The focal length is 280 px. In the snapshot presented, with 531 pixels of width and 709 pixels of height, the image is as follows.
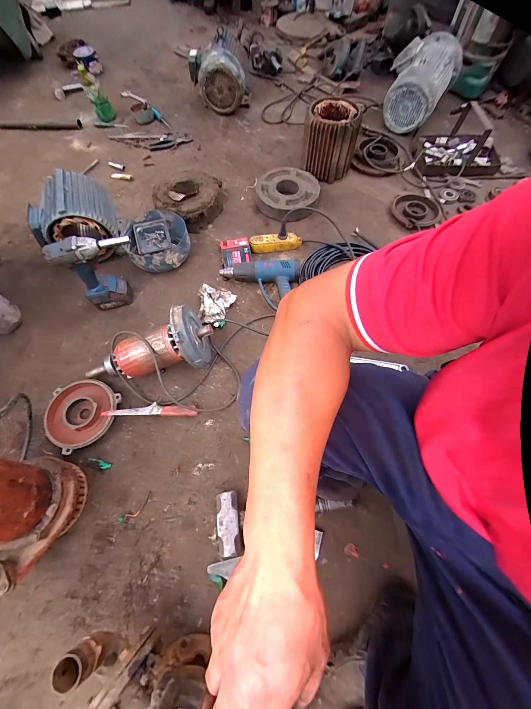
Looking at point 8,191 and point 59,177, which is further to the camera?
point 8,191

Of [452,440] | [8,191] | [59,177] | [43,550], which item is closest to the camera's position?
[452,440]

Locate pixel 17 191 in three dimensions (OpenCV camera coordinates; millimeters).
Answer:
(-1066, -700, 1211)

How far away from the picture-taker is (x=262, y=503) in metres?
0.239

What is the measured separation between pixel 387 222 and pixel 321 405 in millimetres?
1062

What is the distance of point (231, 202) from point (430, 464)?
1136 millimetres

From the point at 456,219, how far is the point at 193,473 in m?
0.729

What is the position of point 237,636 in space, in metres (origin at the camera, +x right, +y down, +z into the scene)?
(-0.022, 0.214, 0.215)

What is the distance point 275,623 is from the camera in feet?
0.687

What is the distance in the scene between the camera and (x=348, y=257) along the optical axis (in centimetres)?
98.0

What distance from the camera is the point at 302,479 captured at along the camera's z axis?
0.242 metres

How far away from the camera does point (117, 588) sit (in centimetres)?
62.1

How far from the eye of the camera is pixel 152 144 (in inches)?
52.21

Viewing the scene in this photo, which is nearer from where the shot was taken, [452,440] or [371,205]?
[452,440]

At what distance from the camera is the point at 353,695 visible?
0.509 meters

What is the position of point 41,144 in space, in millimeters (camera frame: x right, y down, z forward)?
(-1042, -974, 1312)

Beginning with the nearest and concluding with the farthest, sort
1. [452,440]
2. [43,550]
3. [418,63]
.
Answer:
[452,440] < [43,550] < [418,63]

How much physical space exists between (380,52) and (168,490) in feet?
6.035

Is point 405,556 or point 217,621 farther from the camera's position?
point 405,556

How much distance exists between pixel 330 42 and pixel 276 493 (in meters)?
1.861

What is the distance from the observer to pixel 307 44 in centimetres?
140.8

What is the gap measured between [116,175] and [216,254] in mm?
660

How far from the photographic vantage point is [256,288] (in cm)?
95.2
